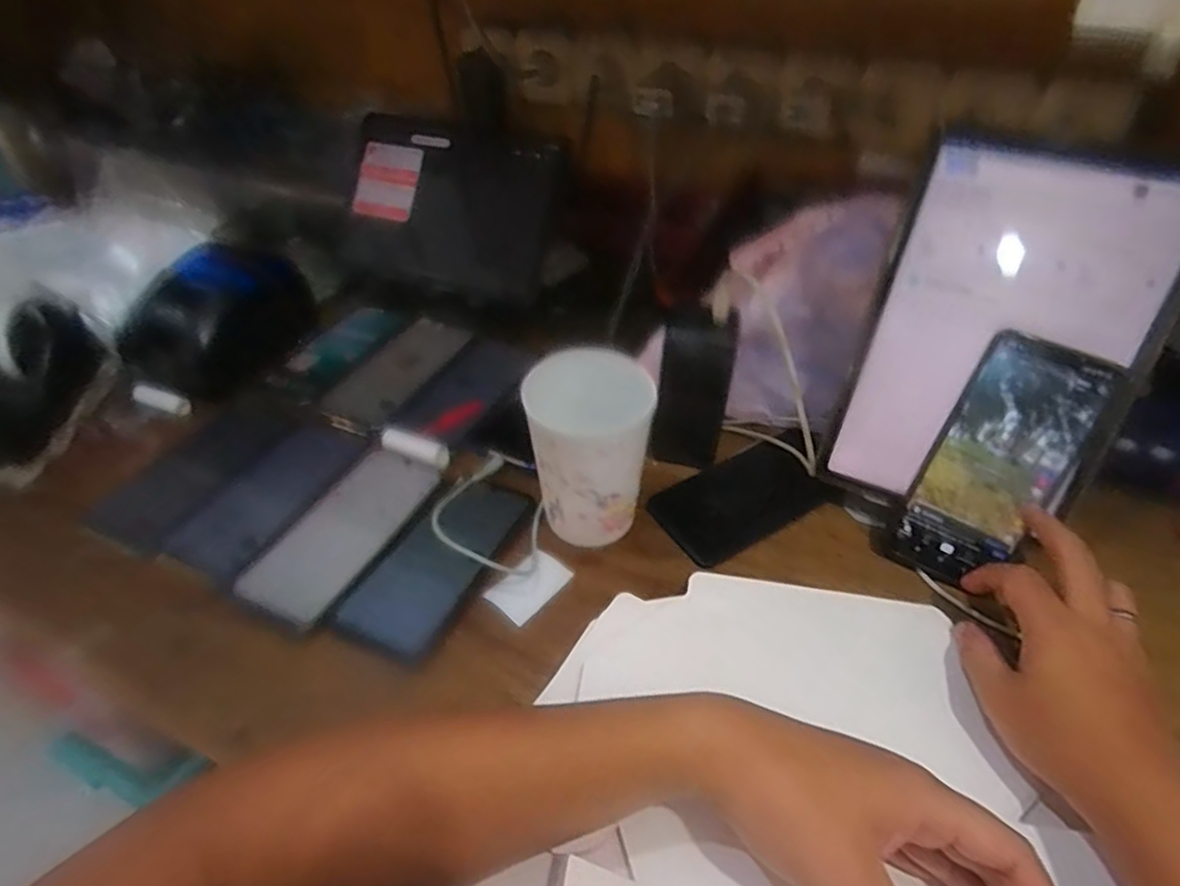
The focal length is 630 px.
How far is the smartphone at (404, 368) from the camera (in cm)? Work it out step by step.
Edges: (337, 424), (453, 326)
Actual span across the line of sight ≈ 15.2 cm
Span in pixels = √((453 - 337)² + (424 - 326)²) = 152 px
Distance = focal length · actual span / span in pixels = 630 · 15.2 / 152 = 63.0 cm
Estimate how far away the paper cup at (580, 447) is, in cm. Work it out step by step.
Edges: (588, 345), (588, 548)
Actual span across the line of sight ≈ 14.5 cm
Span in pixels = 548 - 345 = 203 px
Distance = focal length · actual span / span in pixels = 630 · 14.5 / 203 = 45.0 cm
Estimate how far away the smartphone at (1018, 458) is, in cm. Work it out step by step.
Edges: (1073, 350), (941, 582)
Actual span across the line of sight ≈ 18.2 cm
Span in pixels = √((1073 - 941)² + (582 - 350)²) = 267 px
Distance = focal length · actual span / span in pixels = 630 · 18.2 / 267 = 42.9 cm
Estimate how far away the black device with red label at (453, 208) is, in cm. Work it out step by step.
Edges: (353, 188), (552, 230)
Actual span across the line of sight ≈ 22.6 cm
Span in pixels = √((552 - 353)² + (230 - 188)²) = 203 px
Distance = focal length · actual span / span in pixels = 630 · 22.6 / 203 = 70.1 cm
